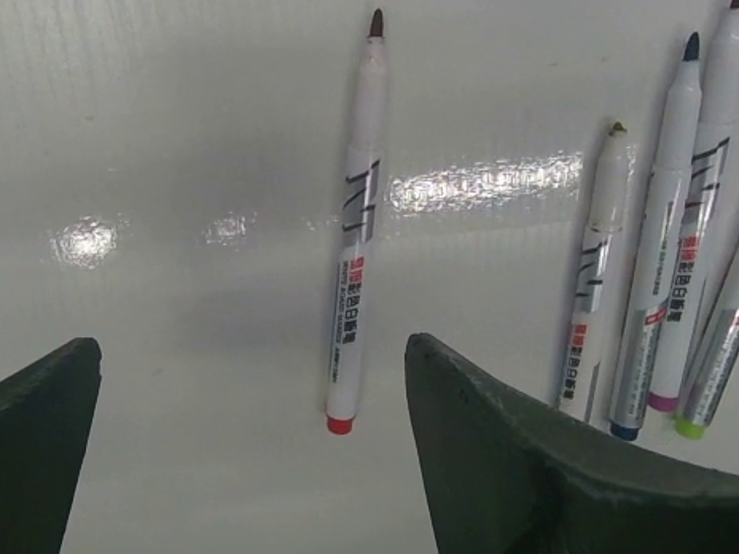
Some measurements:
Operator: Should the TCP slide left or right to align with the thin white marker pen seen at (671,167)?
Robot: From what I can see, right.
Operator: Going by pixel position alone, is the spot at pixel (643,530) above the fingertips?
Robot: Nope.
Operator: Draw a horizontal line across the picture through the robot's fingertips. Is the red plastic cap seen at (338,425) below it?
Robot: Yep.
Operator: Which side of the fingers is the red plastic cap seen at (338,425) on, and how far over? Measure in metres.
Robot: Estimate: 0.026 m right.
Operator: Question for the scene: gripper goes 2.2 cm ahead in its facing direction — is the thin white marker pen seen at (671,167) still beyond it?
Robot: yep
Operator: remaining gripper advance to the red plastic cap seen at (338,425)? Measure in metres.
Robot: About 0.014 m, forward only.
